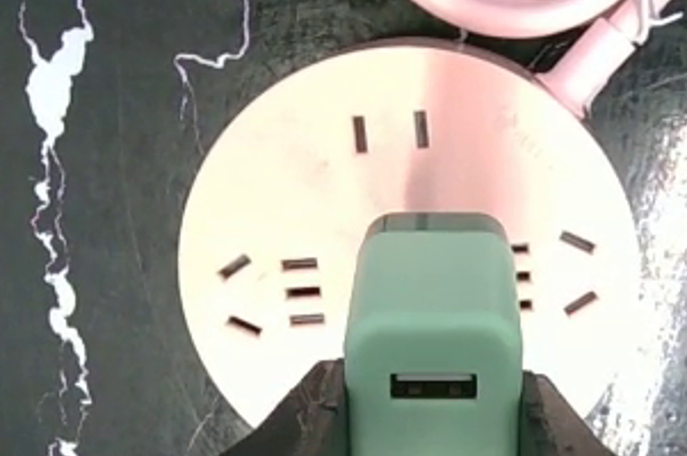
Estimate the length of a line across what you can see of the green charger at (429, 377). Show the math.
Physical span ≈ 2.6 cm
Edge pixels: (345, 377), (521, 377)
Span in pixels = 521 − 345 = 176 px
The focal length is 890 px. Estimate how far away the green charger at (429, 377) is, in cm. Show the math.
Depth = focal length × physical span / span in pixels = 890 × 2.6 / 176 = 13.1 cm
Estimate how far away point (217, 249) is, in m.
0.191
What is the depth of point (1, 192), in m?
0.219
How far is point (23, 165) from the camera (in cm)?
21.7
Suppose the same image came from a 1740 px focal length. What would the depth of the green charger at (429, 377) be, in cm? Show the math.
Depth = focal length × physical span / span in pixels = 1740 × 2.6 / 176 = 25.7 cm
